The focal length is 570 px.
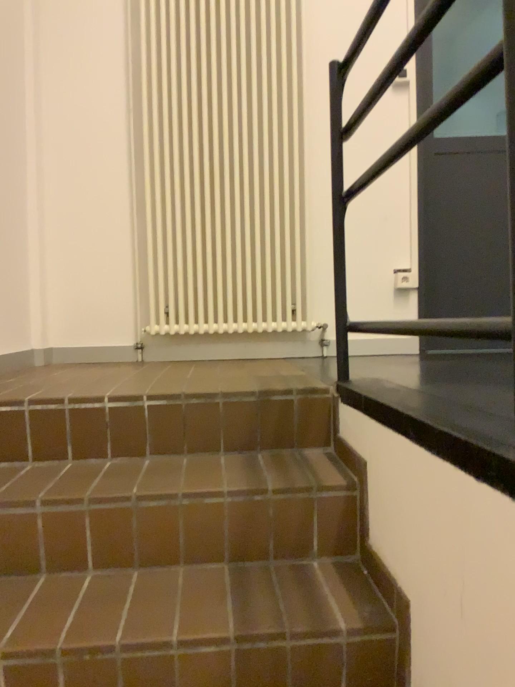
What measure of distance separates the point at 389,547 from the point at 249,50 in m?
2.30

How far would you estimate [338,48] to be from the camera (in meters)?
2.66

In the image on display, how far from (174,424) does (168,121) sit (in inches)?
65.3

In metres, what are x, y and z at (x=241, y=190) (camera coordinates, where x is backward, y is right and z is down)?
(-2.66, -0.07, -0.68)

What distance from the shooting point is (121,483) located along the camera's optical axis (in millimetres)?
1363

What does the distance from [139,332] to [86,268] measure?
1.34ft

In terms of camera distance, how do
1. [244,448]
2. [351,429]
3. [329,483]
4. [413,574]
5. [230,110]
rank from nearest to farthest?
[413,574] < [329,483] < [351,429] < [244,448] < [230,110]

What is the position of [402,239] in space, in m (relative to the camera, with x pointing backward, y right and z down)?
(-2.69, 0.69, -0.46)

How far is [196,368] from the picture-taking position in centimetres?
203

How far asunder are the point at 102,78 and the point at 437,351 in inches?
79.8

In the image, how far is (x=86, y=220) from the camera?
9.07ft

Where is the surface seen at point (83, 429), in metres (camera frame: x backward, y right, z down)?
(-1.57, -0.48, 0.26)

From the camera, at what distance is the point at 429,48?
2756 millimetres

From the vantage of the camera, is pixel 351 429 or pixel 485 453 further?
pixel 351 429

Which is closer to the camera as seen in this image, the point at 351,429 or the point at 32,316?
the point at 351,429

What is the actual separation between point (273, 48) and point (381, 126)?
632 mm

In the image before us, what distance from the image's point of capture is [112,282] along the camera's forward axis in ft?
9.08

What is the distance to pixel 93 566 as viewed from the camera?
131 centimetres

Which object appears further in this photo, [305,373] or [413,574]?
[305,373]

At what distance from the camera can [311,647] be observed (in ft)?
3.49

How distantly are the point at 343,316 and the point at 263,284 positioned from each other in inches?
45.1

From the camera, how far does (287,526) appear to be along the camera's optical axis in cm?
135

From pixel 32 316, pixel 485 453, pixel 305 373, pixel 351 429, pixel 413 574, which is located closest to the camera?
pixel 485 453
